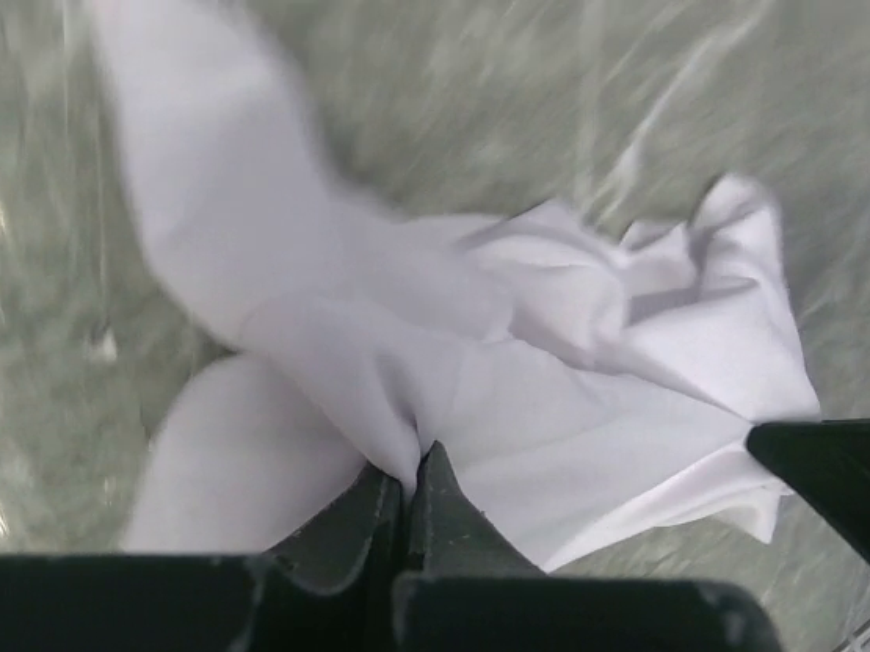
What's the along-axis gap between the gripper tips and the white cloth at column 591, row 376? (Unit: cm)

8.1

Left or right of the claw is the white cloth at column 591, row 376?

right

